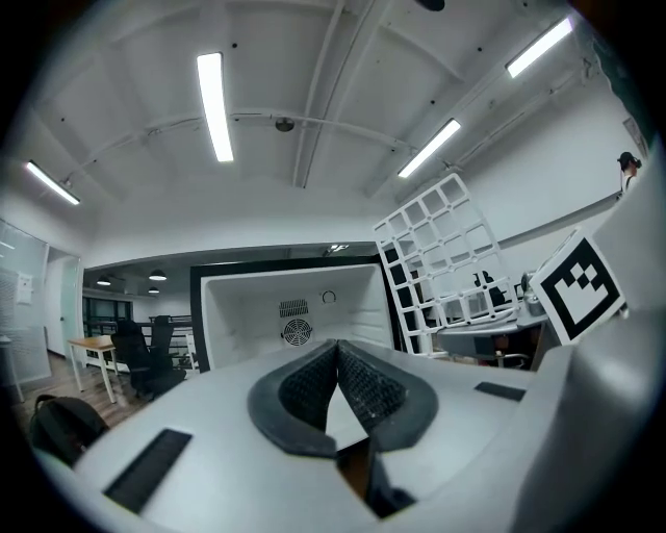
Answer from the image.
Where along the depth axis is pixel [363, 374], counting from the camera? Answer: 7.6 centimetres, roughly.
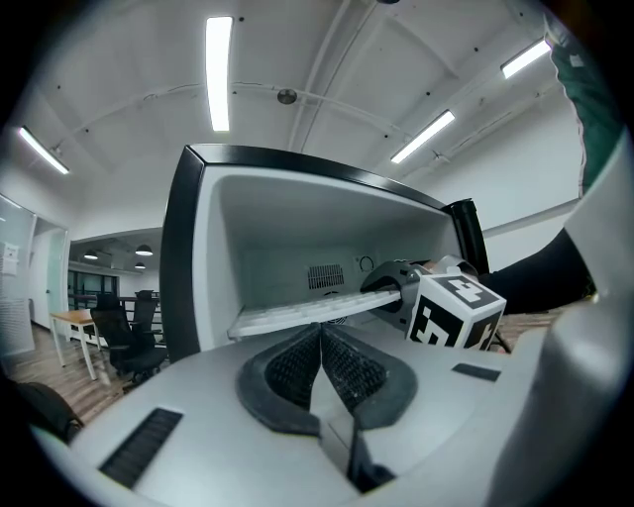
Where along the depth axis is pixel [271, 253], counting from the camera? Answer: 28.7 centimetres, roughly.
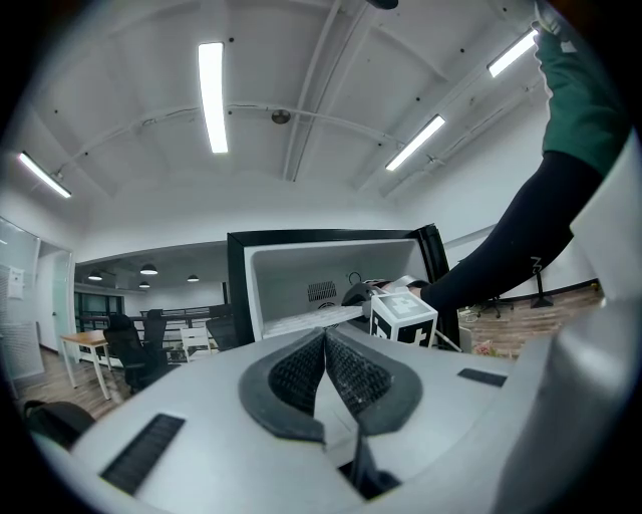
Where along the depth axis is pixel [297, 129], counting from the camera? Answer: 185.7 centimetres, roughly.
